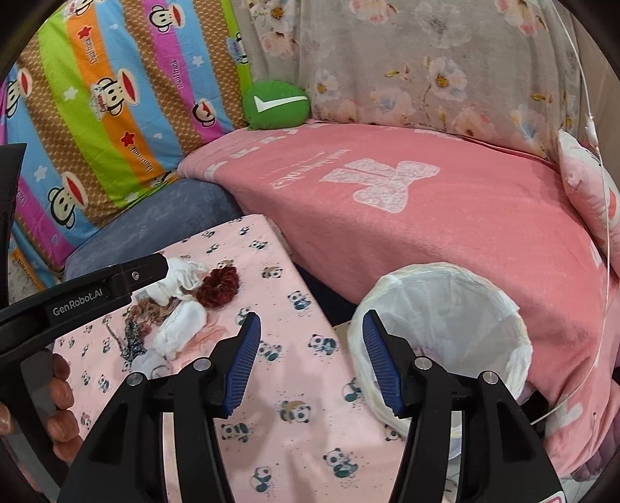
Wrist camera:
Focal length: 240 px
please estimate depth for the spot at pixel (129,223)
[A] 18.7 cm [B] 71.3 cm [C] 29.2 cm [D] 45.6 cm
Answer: [B]
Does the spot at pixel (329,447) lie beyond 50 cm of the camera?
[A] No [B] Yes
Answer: [A]
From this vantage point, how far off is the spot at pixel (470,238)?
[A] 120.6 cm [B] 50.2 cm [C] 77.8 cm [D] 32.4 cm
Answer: [D]
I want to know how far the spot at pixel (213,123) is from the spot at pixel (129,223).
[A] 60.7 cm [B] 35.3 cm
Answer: [A]
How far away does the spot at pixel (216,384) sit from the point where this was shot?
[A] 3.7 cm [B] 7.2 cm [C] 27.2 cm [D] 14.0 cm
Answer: [B]
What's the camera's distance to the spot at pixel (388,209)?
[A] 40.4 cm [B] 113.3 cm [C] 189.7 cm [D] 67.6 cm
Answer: [A]
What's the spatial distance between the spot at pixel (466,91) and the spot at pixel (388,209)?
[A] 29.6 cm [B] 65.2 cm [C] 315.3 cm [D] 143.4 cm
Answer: [B]
